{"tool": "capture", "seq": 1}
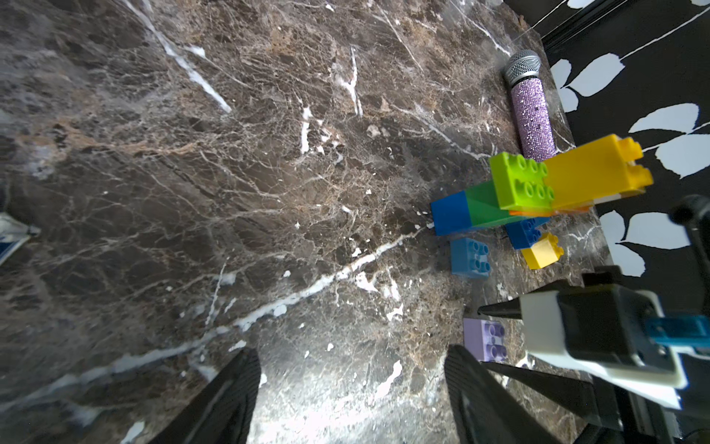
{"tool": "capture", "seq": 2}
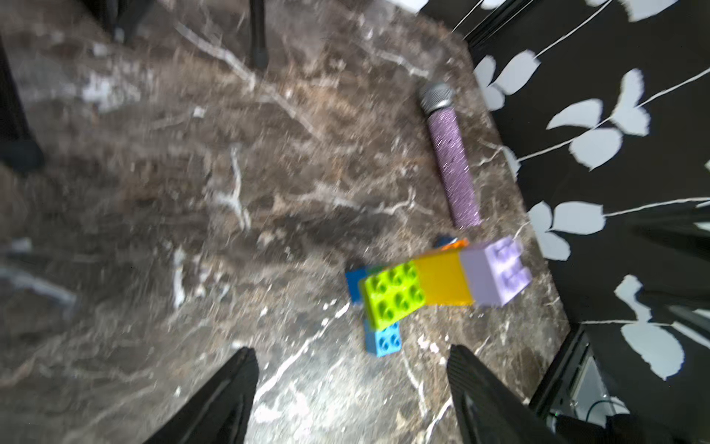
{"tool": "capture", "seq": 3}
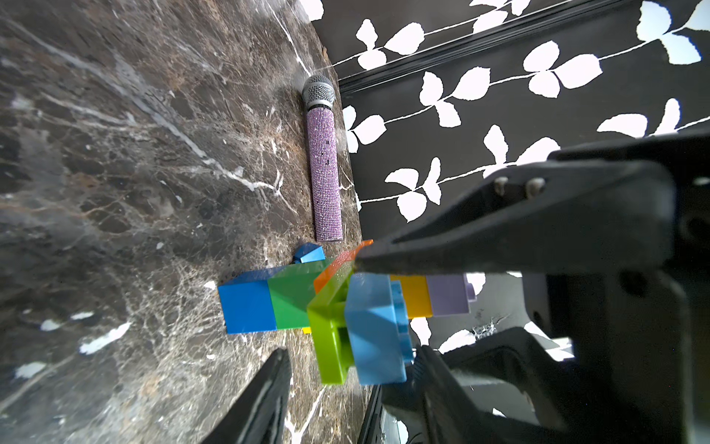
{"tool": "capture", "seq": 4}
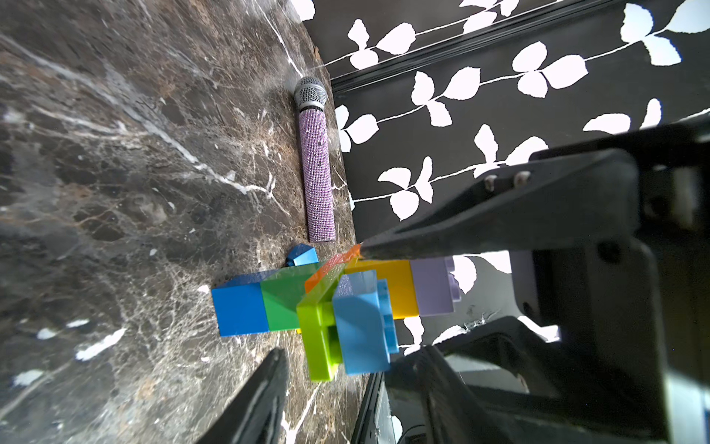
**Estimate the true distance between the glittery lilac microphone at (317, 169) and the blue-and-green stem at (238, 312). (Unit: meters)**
0.223 meters.

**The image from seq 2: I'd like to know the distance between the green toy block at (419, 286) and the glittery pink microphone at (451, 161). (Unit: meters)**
0.272 meters.

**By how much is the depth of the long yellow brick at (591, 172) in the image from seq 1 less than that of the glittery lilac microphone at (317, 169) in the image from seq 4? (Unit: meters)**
0.201 meters.

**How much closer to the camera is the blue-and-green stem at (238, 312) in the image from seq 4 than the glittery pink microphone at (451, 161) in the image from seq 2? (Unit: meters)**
0.227 meters.

